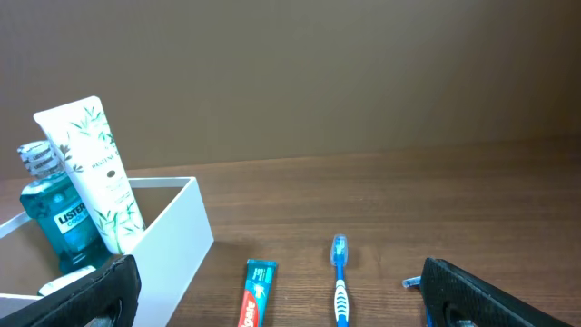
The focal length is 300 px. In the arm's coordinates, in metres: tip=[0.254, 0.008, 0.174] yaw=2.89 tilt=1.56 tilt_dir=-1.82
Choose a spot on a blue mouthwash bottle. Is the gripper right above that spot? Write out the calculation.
Blue mouthwash bottle: pixel (51, 201)
Where the gripper would land: below the image
Error right in the image: about -0.267 m
Error up in the image: about 0.194 m
Image right, in the arm's axes = (cos(yaw), sin(yaw)) = (cos(2.89), sin(2.89)) = (-0.969, 0.249)
Image up, in the arm's axes = (-sin(yaw), cos(yaw)) = (-0.249, -0.969)
Move = error right * image right + error up * image up = -0.267 * (-0.969, 0.249) + 0.194 * (-0.249, -0.969) = (0.210, -0.254) m
Goal = tip + move = (0.254, 0.008) + (0.210, -0.254) = (0.464, -0.246) m
Distance to move = sqrt(0.210^2 + (-0.254)^2) = 0.330 m
Lined up (within 0.02 m)? 0.330 >= 0.02, so no
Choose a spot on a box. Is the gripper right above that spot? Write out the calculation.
Box: pixel (172, 248)
Where the gripper would land: below the image
Error right in the image: about -0.136 m
Error up in the image: about 0.169 m
Image right, in the arm's axes = (cos(yaw), sin(yaw)) = (cos(2.89), sin(2.89)) = (-0.969, 0.249)
Image up, in the arm's axes = (-sin(yaw), cos(yaw)) = (-0.249, -0.969)
Move = error right * image right + error up * image up = -0.136 * (-0.969, 0.249) + 0.169 * (-0.249, -0.969) = (0.090, -0.198) m
Goal = tip + move = (0.254, 0.008) + (0.090, -0.198) = (0.344, -0.190) m
Distance to move = sqrt(0.090^2 + (-0.198)^2) = 0.217 m
Lined up (within 0.02 m)? 0.217 >= 0.02, so no
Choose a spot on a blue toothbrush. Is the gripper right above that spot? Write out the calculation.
Blue toothbrush: pixel (339, 241)
Where the gripper would land: below the image
Error right in the image: about 0.042 m
Error up in the image: about 0.203 m
Image right, in the arm's axes = (cos(yaw), sin(yaw)) = (cos(2.89), sin(2.89)) = (-0.969, 0.249)
Image up, in the arm's axes = (-sin(yaw), cos(yaw)) = (-0.249, -0.969)
Move = error right * image right + error up * image up = 0.042 * (-0.969, 0.249) + 0.203 * (-0.249, -0.969) = (-0.091, -0.186) m
Goal = tip + move = (0.254, 0.008) + (-0.091, -0.186) = (0.163, -0.178) m
Distance to move = sqrt((-0.091)^2 + (-0.186)^2) = 0.207 m
Lined up (within 0.02 m)? 0.207 >= 0.02, so no
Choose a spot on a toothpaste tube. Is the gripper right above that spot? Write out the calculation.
Toothpaste tube: pixel (260, 268)
Where the gripper would land: below the image
Error right in the image: about -0.052 m
Error up in the image: about 0.182 m
Image right, in the arm's axes = (cos(yaw), sin(yaw)) = (cos(2.89), sin(2.89)) = (-0.969, 0.249)
Image up, in the arm's axes = (-sin(yaw), cos(yaw)) = (-0.249, -0.969)
Move = error right * image right + error up * image up = -0.052 * (-0.969, 0.249) + 0.182 * (-0.249, -0.969) = (0.005, -0.189) m
Goal = tip + move = (0.254, 0.008) + (0.005, -0.189) = (0.259, -0.181) m
Distance to move = sqrt(0.005^2 + (-0.189)^2) = 0.189 m
Lined up (within 0.02 m)? 0.189 >= 0.02, so no
